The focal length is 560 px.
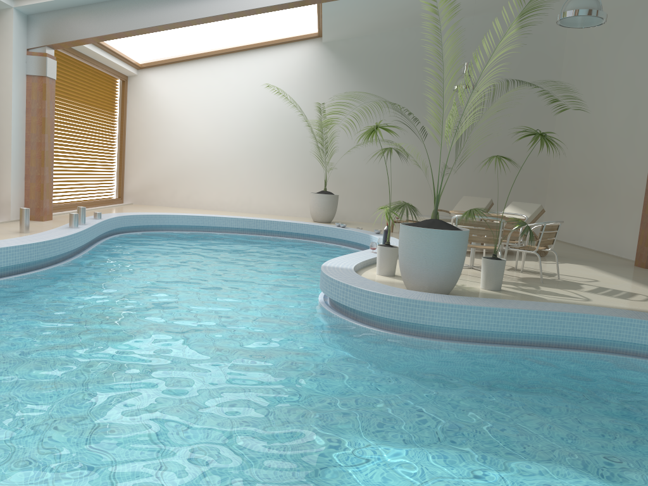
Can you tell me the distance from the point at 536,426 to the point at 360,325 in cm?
207

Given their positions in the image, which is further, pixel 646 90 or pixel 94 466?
pixel 646 90

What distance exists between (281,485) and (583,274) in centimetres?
645

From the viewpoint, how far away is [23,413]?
2814 mm

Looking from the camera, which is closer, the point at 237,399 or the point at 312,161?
the point at 237,399

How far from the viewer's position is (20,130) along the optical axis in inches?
330

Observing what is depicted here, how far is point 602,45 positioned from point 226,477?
1193cm

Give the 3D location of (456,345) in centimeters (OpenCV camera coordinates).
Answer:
(109, 85, 462)

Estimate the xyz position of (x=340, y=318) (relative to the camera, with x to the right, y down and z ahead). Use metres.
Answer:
(0.16, 0.70, 5.21)

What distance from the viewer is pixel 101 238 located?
914 centimetres

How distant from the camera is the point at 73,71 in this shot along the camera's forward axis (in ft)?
36.2

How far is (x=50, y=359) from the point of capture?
3581 mm

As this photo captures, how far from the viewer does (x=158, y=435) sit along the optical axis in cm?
270

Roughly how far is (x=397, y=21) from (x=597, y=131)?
4.82 m

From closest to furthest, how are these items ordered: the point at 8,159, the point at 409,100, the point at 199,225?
the point at 8,159, the point at 199,225, the point at 409,100

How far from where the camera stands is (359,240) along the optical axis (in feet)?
33.7

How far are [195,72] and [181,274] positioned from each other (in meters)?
8.00

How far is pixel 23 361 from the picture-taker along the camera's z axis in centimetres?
352

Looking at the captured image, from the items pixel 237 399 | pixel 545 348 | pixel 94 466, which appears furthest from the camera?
pixel 545 348

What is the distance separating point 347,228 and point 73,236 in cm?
524

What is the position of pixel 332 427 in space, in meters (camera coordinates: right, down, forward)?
(0.04, 0.96, 2.93)

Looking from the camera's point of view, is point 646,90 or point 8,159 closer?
point 8,159

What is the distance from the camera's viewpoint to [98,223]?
27.7 ft
